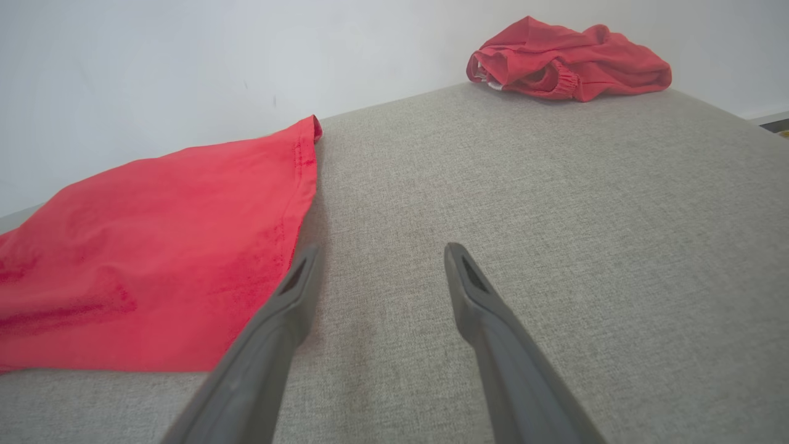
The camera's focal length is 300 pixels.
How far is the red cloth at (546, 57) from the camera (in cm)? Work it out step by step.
Physical size: about 18.5 cm
Edge pixels: (477, 50), (670, 72)
Size in the image = sqrt((670 - 477)^2 + (72 - 50)^2) = 194 px
Distance = focal length * physical size / size in the image = 300 * 18.5 / 194 = 28.6 cm
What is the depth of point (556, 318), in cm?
13.9
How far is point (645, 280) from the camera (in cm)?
14.5
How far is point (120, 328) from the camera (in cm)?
16.3
